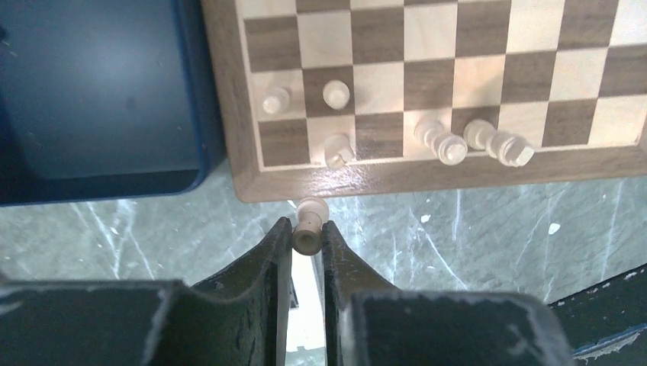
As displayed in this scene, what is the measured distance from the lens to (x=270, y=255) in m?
0.10

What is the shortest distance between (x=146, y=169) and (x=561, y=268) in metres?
0.35

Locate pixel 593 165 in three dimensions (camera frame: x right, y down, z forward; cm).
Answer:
(18.3, -1.4, 22.1)

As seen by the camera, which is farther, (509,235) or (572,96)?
(509,235)

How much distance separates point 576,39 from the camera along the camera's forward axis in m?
0.19

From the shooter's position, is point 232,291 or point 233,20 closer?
point 232,291

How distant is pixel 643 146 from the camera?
0.22m

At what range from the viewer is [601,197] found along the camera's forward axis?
0.26m

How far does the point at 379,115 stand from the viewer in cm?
20.7

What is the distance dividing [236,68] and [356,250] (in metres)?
0.16

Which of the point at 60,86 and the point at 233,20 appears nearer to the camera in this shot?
the point at 233,20

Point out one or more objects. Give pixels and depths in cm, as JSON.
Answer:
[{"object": "pale tan round-headed pawn", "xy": [310, 221], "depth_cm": 14.7}]

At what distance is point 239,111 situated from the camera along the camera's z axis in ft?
0.68

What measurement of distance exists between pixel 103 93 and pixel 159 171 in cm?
6.3

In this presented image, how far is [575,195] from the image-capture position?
255mm

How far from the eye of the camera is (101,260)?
0.887ft

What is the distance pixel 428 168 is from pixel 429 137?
0.03 meters

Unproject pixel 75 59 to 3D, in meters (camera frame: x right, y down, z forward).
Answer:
(-0.164, -0.083, 0.216)
